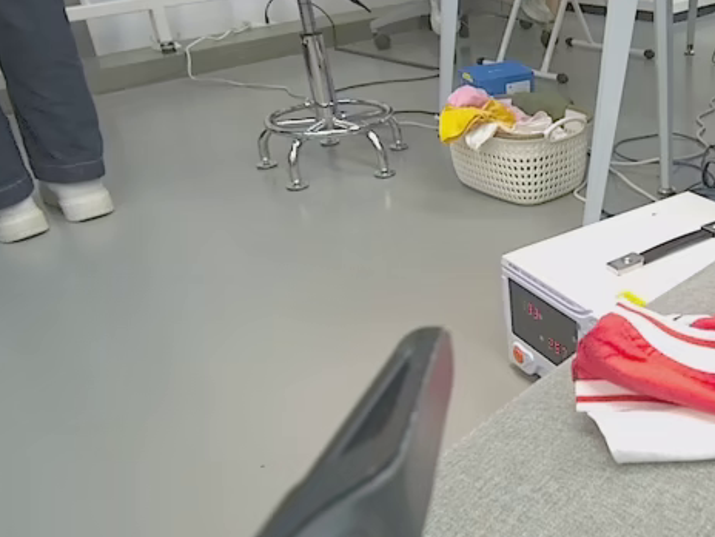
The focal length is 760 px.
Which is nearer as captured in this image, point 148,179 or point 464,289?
point 464,289

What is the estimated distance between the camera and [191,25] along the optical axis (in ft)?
9.572

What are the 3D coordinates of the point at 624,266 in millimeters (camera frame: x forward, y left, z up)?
(852, -313, 5)

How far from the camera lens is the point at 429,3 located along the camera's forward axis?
10.078ft

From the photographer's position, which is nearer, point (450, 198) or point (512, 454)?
point (512, 454)

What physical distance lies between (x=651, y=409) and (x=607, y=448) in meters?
0.028

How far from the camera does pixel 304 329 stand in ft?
4.157

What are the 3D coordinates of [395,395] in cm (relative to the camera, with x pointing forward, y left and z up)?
(9.5, -0.5, -1.6)

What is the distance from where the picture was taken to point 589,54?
2682 mm

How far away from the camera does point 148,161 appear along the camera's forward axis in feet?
7.471

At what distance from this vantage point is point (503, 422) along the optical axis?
38.3 cm

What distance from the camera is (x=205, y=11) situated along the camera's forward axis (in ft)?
9.578

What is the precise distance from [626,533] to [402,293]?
1024 mm

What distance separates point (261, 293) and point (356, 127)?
1.865ft

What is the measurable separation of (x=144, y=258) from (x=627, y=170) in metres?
1.015

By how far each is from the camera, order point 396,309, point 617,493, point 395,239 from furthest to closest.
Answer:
point 395,239, point 396,309, point 617,493

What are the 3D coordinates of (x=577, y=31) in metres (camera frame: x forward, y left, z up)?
(2.912, -0.857, 0.950)

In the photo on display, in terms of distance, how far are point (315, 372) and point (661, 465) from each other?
0.859 m

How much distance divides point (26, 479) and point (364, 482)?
110.1 centimetres

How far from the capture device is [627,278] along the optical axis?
0.841 meters

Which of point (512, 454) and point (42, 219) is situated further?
point (42, 219)

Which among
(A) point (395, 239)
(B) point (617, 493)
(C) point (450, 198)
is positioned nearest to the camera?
(B) point (617, 493)

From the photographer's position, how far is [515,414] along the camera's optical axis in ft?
1.256
